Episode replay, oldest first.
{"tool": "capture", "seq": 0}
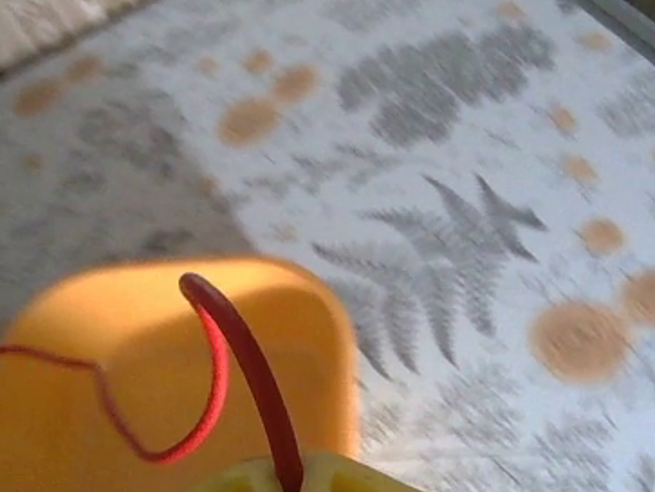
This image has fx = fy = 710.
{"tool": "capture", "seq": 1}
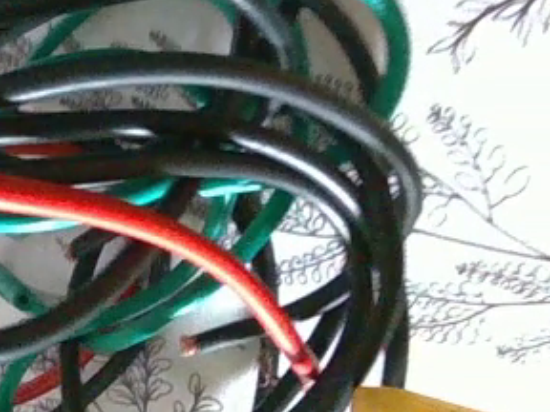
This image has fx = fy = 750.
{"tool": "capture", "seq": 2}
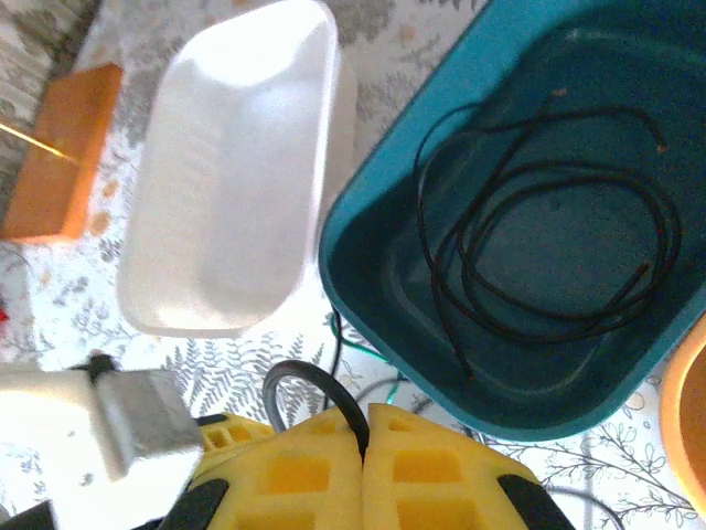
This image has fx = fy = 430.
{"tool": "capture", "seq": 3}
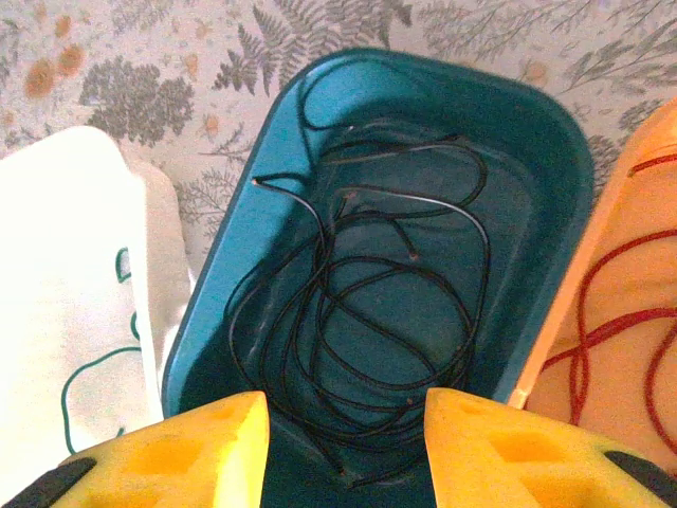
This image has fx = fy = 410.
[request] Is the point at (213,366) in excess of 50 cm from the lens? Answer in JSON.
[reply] {"answer": false}
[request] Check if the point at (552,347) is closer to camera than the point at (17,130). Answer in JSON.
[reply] {"answer": true}
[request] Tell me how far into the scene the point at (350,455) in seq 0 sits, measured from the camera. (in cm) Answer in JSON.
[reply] {"answer_cm": 25.1}
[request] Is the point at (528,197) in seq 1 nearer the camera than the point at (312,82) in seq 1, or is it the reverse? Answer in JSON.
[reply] {"answer": "point at (312,82) in seq 1"}
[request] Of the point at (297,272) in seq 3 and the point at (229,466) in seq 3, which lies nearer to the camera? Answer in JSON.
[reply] {"answer": "point at (229,466) in seq 3"}
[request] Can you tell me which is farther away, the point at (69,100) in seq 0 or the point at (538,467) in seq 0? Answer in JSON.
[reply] {"answer": "point at (69,100) in seq 0"}
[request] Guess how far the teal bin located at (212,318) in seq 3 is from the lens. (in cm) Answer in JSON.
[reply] {"answer_cm": 24.2}
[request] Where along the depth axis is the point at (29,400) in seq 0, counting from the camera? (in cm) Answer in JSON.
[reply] {"answer_cm": 31.7}
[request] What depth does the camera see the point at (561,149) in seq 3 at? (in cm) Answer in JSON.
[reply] {"answer_cm": 18.4}
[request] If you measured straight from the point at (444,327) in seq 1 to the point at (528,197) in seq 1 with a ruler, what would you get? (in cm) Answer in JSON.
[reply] {"answer_cm": 2.2}
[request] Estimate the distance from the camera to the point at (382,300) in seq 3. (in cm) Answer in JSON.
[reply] {"answer_cm": 25.7}
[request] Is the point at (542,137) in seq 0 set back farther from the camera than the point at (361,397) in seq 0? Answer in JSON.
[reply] {"answer": true}
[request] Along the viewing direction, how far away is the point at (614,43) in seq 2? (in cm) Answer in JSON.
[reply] {"answer_cm": 25.6}
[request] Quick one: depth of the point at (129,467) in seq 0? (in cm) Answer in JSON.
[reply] {"answer_cm": 33.1}
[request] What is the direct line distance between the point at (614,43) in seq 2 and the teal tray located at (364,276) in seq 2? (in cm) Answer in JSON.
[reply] {"answer_cm": 20.6}
